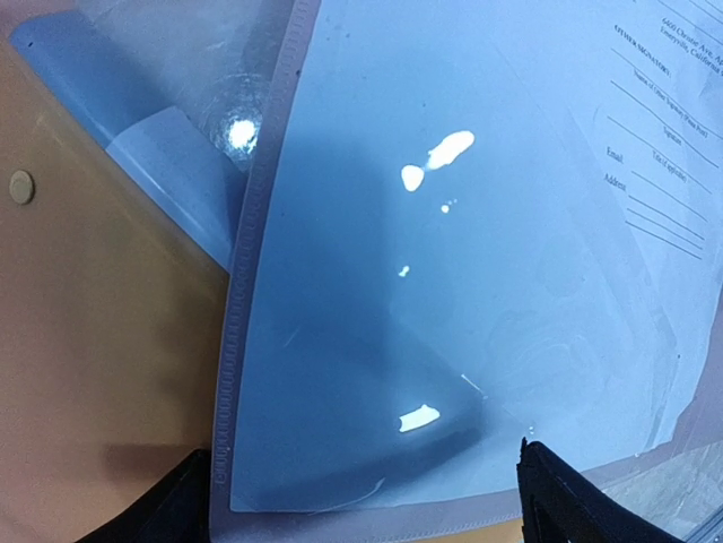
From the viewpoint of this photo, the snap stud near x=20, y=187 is 66 mm away.
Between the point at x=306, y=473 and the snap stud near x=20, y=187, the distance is 102 mm.
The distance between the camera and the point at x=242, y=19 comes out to 85 mm.
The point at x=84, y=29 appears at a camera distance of 70 mm.
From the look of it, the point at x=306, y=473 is 99 mm from the camera.
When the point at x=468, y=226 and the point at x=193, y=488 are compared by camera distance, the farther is the point at x=468, y=226.
